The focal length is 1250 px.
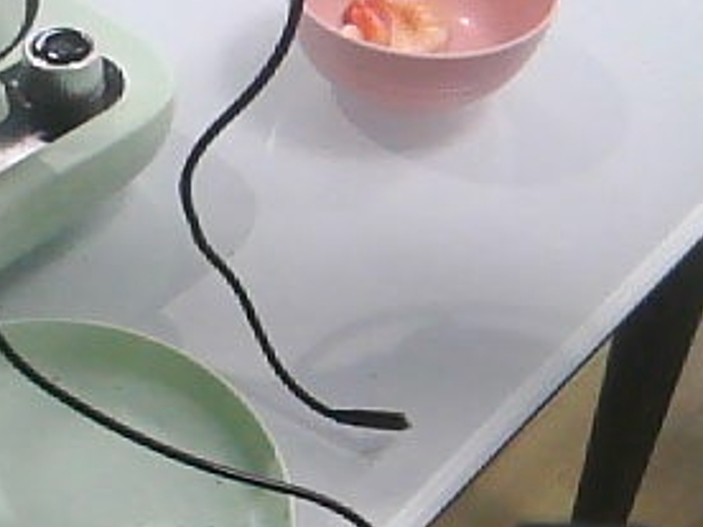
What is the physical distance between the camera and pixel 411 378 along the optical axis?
20.21 inches

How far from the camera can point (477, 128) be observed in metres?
0.63

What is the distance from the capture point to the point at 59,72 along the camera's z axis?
1.662 feet

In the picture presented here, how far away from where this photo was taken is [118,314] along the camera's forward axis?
0.52m

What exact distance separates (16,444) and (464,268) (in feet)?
0.70

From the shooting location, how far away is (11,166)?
48.9 cm

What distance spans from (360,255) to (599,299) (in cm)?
10.5

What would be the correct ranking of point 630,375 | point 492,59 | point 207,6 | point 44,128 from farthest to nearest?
point 630,375 > point 207,6 > point 492,59 > point 44,128

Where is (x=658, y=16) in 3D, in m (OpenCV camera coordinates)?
(0.168, -0.136, 0.716)

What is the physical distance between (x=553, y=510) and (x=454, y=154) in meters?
0.87

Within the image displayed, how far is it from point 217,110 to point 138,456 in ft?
0.71

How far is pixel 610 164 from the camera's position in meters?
0.62

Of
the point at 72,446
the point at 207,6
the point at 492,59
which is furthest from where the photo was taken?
the point at 207,6

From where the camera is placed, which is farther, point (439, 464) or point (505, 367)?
point (505, 367)

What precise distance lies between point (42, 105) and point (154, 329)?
105 mm

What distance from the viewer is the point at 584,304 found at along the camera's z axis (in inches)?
21.80

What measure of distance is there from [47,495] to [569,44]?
1.274 feet

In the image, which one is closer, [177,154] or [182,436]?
[182,436]

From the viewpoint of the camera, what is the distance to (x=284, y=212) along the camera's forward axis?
57.5 centimetres

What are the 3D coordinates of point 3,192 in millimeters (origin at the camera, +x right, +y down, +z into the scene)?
(-136, -28, 480)

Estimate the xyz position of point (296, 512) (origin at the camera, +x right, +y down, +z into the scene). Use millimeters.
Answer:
(-20, 93, 461)

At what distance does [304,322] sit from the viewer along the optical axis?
20.81 inches

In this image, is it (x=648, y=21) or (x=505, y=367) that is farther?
(x=648, y=21)
